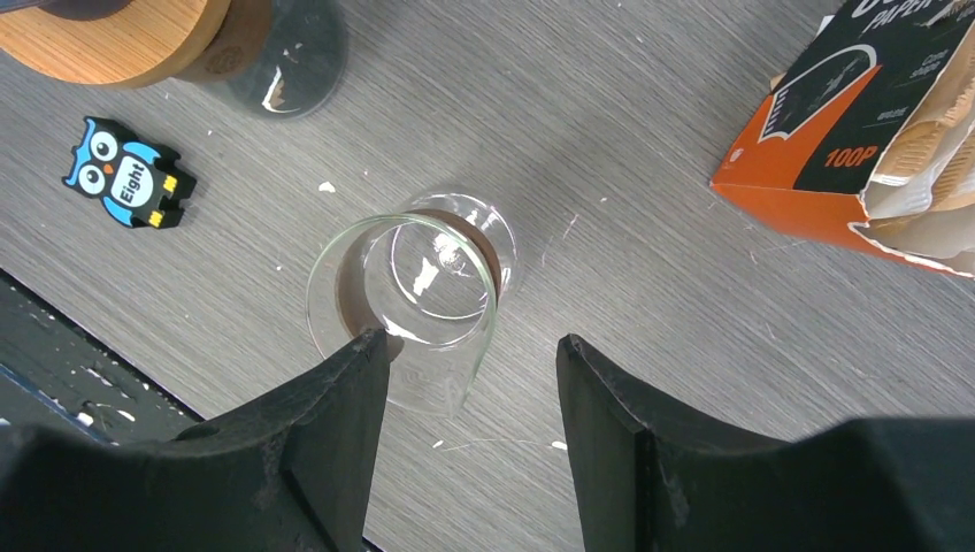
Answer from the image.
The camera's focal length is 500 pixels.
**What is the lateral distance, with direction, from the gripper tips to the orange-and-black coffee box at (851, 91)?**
Right: 15.3 centimetres.

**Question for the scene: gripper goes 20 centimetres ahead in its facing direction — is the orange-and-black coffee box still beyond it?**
No.

